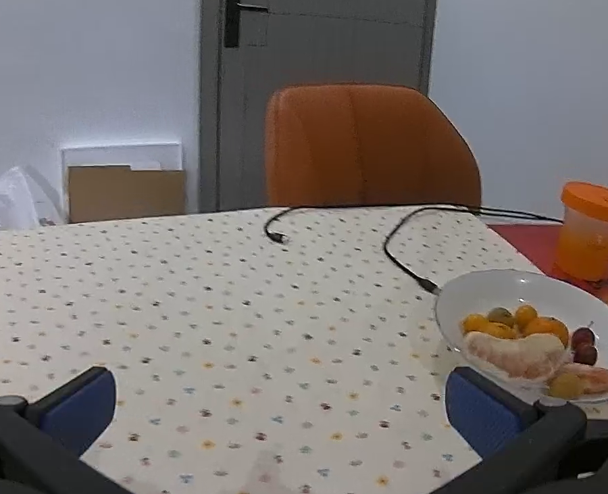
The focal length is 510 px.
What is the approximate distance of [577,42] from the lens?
1062mm

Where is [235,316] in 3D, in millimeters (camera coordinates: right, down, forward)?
(-63, 64, 461)

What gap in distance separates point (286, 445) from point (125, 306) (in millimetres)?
224

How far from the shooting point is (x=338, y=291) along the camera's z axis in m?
0.51

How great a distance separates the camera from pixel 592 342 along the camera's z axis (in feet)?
1.35

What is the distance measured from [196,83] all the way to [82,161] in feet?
1.64

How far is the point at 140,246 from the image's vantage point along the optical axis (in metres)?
0.58

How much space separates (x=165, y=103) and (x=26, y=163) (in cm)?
57.3

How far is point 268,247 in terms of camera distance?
597mm

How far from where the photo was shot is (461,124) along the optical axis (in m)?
1.68

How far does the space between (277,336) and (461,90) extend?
58.06 inches

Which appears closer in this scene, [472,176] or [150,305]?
[150,305]

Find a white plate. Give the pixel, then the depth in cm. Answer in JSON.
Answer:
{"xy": [606, 322], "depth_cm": 42.8}

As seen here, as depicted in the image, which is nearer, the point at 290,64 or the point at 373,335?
the point at 373,335

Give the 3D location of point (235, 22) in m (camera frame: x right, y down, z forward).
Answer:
(-0.234, -0.783, 1.624)

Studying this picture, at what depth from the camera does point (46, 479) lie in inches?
2.51

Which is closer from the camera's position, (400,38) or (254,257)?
(254,257)

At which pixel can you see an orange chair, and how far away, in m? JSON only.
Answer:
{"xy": [370, 146], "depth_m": 0.901}

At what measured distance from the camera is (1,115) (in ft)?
5.07
